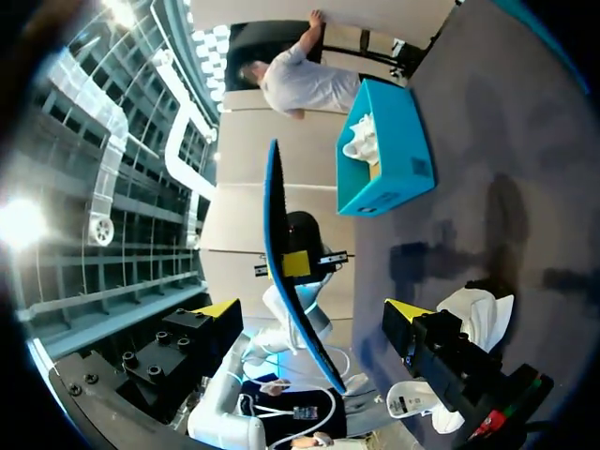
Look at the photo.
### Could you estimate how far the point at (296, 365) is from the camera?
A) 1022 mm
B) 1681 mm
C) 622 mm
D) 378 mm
B

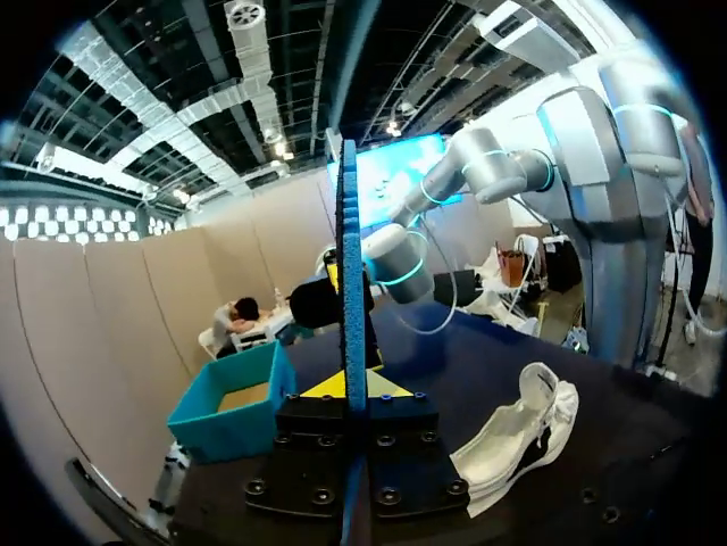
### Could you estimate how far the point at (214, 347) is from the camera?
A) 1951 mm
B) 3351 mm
A

